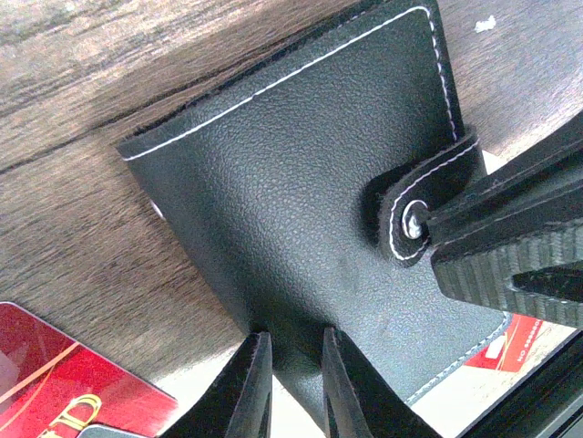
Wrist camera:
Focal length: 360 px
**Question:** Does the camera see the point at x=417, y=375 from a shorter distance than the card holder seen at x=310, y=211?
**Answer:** No.

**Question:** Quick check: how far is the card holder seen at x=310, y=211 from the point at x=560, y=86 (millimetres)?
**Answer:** 116 mm.

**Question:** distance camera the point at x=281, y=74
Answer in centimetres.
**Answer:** 7.1 cm.

